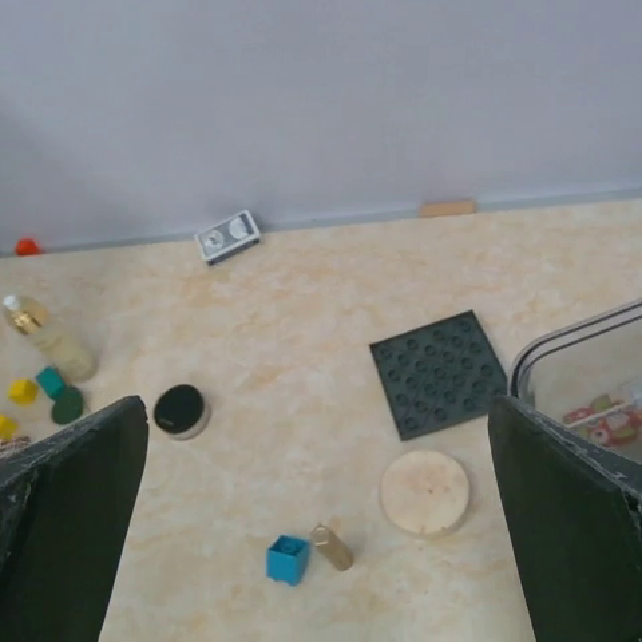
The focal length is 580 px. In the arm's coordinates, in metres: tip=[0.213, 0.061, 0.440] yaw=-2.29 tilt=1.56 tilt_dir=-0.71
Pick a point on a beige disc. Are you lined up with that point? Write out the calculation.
Beige disc: at (424, 487)
Going straight down, the gripper lands: below the image
Gap right in the image ≈ -0.008 m
Gap up in the image ≈ 0.156 m
Image right, in the arm's axes = (cos(yaw), sin(yaw)) = (cos(-2.29), sin(-2.29)) = (-0.659, -0.752)
Image up, in the arm's axes = (-sin(yaw), cos(yaw)) = (0.752, -0.659)
Move = gap right · image right + gap up · image up = -0.008 · (-0.659, -0.752) + 0.156 · (0.752, -0.659) = (0.123, -0.097) m
New position = tip + move = (0.213, 0.061) + (0.123, -0.097) = (0.336, -0.036) m
Length of the move = √(0.123² + (-0.097)²) = 0.157 m
Lined up (within 0.02 m)? 0.157 ≥ 0.02, so no
